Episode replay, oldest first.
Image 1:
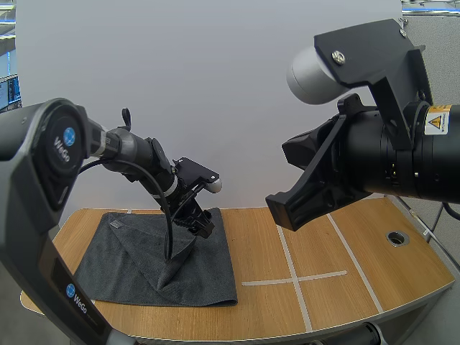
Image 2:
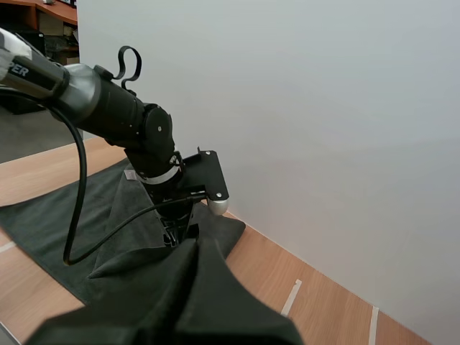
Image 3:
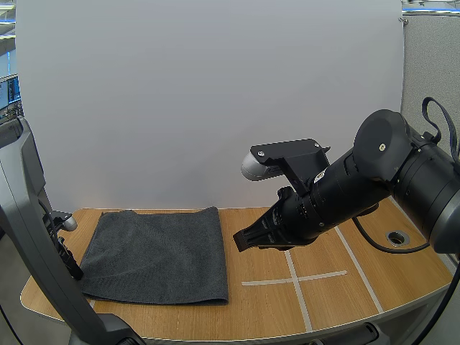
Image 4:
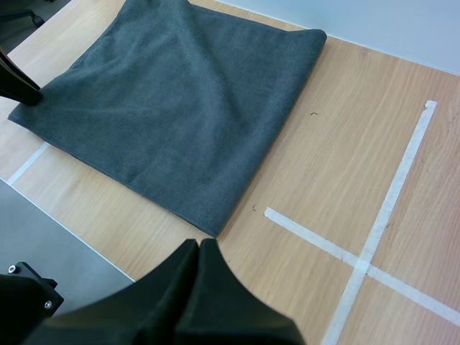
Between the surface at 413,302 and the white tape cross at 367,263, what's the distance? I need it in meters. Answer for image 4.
0.053
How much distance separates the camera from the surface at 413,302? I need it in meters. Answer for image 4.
0.273
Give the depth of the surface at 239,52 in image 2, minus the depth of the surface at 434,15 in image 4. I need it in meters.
0.190
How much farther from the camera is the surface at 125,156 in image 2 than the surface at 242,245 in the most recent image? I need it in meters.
0.445
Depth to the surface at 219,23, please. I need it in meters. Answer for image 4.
0.468
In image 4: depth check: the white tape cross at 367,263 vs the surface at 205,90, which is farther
surface at 205,90
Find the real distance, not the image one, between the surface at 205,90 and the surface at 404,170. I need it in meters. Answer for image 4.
0.284
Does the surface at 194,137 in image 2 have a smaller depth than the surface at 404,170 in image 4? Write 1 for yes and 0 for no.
0
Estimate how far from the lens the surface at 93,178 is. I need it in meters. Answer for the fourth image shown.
0.372
